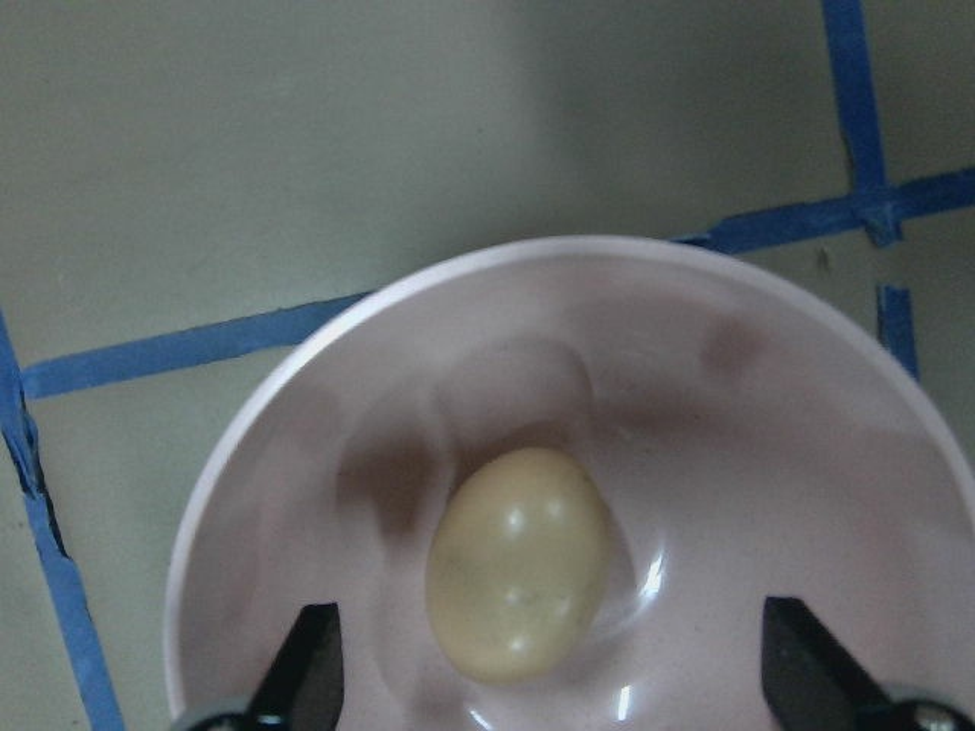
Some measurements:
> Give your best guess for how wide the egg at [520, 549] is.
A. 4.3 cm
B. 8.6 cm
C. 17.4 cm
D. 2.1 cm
A
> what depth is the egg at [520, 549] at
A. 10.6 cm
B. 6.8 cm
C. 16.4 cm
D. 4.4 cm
C
